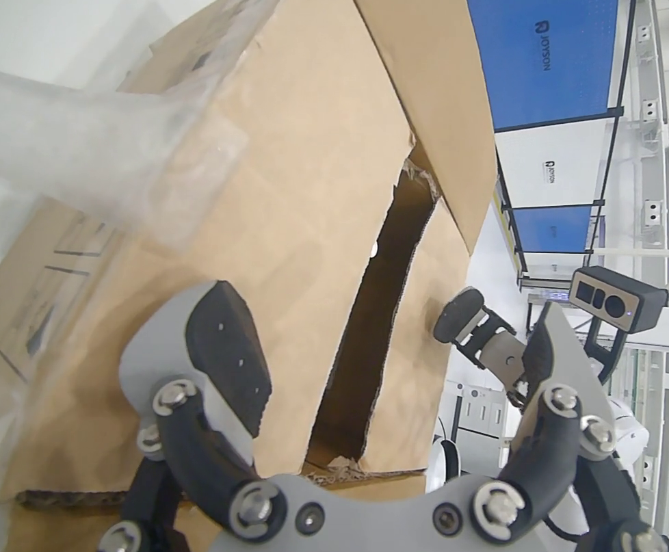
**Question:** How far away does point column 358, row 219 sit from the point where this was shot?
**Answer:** About 18.1 centimetres from the camera.

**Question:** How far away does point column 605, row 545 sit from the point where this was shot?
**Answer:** About 5.3 centimetres from the camera.

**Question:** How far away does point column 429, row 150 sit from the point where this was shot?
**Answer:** About 24.4 centimetres from the camera.

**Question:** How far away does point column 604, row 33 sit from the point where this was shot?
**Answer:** About 181.6 centimetres from the camera.

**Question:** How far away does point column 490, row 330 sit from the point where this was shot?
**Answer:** About 28.1 centimetres from the camera.

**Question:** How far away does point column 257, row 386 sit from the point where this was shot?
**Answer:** About 11.3 centimetres from the camera.

